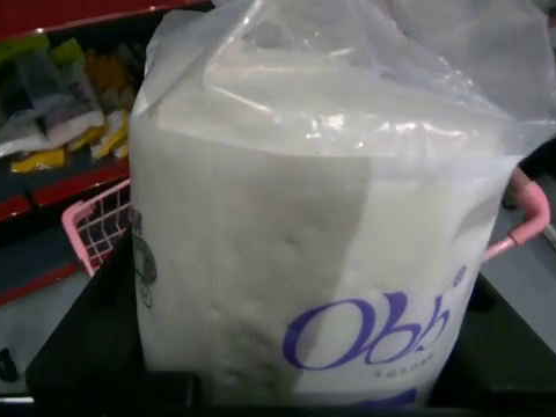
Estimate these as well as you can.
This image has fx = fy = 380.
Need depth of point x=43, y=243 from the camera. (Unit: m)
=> 1.064 meters
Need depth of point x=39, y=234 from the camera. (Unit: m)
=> 1.067 meters
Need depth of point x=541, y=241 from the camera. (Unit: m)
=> 1.695 meters
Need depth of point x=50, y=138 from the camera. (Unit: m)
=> 0.725 meters
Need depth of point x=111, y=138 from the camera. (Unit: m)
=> 0.765 meters
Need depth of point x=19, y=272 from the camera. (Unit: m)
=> 1.031 meters
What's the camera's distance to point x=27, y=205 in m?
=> 0.727 meters
